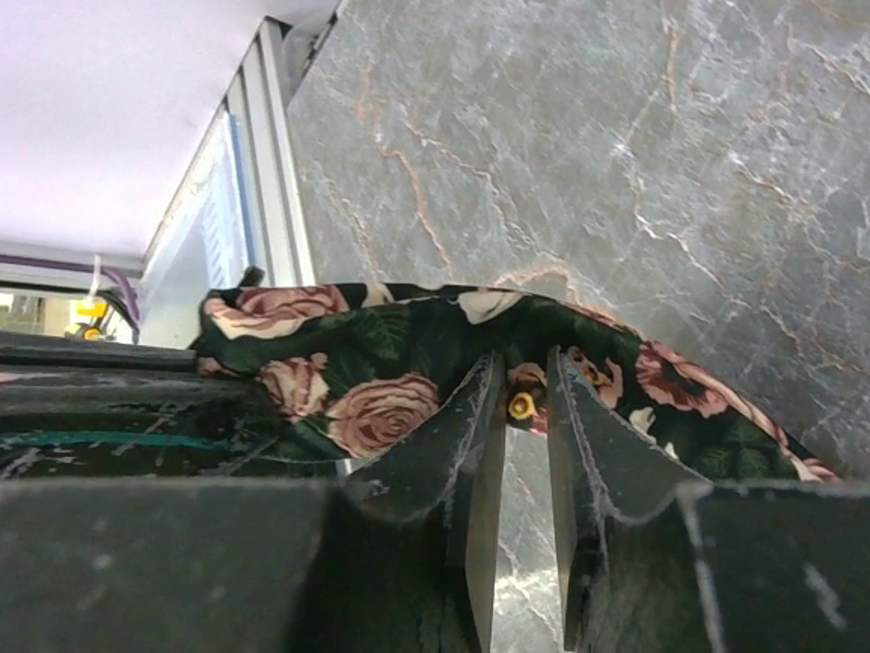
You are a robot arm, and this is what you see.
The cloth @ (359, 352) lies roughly 4.1 centimetres from the fingertips.
